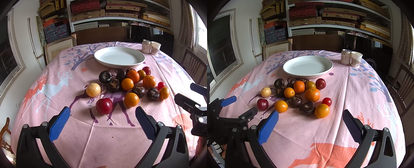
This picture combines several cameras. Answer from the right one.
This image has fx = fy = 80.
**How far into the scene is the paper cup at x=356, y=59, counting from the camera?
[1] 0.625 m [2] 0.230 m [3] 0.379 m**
3

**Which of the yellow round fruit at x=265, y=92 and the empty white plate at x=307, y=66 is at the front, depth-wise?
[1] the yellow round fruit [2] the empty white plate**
1

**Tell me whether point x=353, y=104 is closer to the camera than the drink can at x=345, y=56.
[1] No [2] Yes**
2

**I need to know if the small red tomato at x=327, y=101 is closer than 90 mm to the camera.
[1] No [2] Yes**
1

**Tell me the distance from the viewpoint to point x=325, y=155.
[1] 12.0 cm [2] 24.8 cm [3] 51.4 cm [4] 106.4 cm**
1

